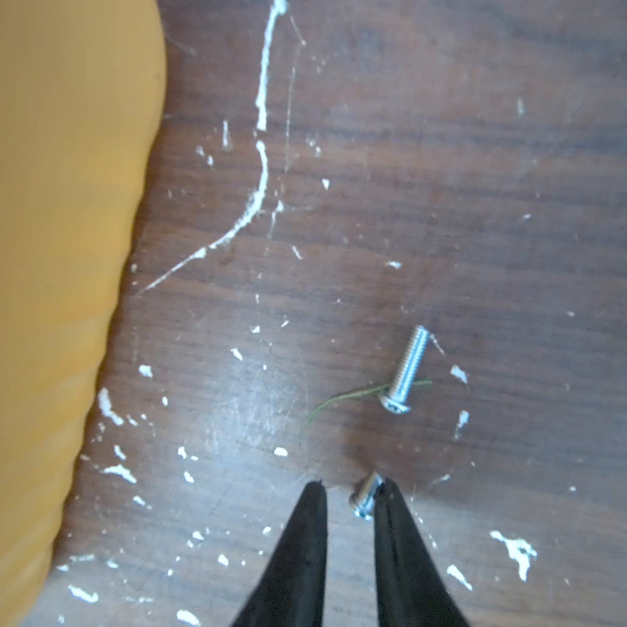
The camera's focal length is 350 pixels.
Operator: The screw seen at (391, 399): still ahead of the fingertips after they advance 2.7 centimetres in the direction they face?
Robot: No.
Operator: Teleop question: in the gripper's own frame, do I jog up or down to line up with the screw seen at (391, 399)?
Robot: It's up.
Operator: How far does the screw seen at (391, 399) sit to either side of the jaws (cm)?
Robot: From here, 1.3 centimetres to the right.
